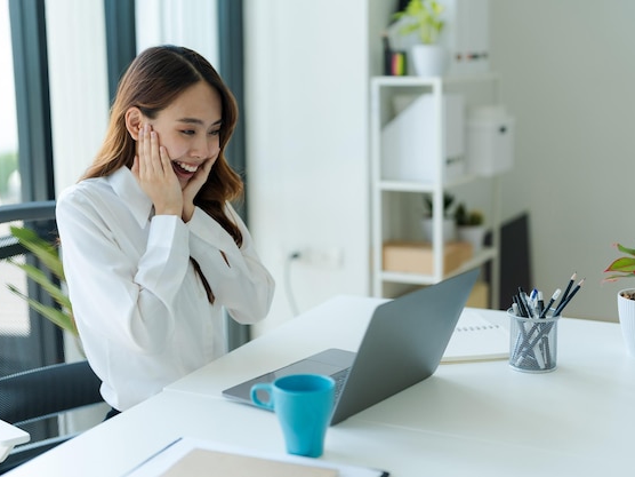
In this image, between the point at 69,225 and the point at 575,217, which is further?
the point at 575,217

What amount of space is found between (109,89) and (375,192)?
3.37 ft

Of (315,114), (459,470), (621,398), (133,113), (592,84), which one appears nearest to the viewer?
(459,470)

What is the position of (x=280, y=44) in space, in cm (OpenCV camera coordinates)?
(-14, -72, 343)

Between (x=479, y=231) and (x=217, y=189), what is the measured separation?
1.80 metres

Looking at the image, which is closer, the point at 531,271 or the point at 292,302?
the point at 292,302

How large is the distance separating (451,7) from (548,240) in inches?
57.3

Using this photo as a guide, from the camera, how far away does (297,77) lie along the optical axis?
342 cm

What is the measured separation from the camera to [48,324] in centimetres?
195

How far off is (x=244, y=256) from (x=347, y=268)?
143cm

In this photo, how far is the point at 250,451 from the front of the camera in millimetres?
1266

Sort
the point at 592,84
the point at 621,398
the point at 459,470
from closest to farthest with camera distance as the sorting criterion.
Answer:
1. the point at 459,470
2. the point at 621,398
3. the point at 592,84

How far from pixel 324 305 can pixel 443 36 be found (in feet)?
5.26

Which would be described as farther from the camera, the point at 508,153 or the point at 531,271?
the point at 531,271

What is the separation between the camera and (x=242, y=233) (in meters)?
2.07

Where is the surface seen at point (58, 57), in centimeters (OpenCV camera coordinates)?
(-74, -51, 263)

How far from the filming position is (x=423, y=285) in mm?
3698

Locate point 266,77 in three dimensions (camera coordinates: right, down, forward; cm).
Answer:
(-19, -60, 348)

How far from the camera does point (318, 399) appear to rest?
121 cm

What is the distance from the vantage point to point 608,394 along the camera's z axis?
4.92 ft

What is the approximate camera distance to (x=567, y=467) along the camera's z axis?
3.99ft

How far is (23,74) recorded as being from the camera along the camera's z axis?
2510 millimetres

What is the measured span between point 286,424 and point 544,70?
3337 millimetres
